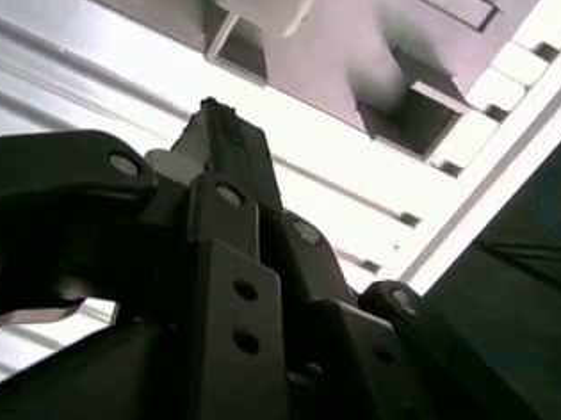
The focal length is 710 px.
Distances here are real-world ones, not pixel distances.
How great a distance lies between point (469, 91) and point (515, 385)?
145.4 cm

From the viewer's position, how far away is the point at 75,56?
36.2cm

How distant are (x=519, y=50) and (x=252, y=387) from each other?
345mm

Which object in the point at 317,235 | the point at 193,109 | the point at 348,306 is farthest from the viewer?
the point at 193,109

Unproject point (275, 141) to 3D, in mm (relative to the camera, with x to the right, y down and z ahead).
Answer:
(-4, -39, 401)

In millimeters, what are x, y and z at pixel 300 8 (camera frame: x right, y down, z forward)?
(6, -61, 214)

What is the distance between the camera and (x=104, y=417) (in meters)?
0.074

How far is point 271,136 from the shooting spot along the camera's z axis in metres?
0.400

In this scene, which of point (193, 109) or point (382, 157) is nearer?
point (193, 109)

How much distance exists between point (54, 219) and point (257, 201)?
40mm

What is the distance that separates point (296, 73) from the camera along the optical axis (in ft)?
1.224

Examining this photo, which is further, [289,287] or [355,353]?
[289,287]

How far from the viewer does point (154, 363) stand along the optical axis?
8.5cm

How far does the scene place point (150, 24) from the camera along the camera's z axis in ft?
1.154

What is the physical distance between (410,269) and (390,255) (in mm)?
18

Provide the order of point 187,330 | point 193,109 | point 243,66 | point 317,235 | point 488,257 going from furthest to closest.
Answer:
point 488,257
point 193,109
point 243,66
point 317,235
point 187,330

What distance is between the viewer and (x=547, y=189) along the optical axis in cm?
142.0

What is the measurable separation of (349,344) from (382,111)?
0.304 meters

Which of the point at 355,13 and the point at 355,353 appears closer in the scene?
the point at 355,353

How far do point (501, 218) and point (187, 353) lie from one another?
56.20 inches

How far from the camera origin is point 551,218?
1.453 m

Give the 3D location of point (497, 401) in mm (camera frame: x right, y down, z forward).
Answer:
(32, 29, 113)

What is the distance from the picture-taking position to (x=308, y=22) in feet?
1.175
